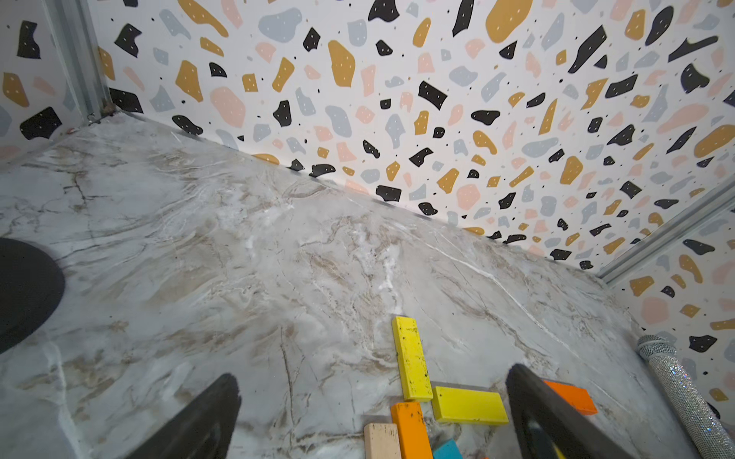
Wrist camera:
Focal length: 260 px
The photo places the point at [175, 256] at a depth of 29.2 centimetres.
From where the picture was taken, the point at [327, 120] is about 46.5 centimetres away.
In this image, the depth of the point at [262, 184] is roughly 42.9 centimetres.
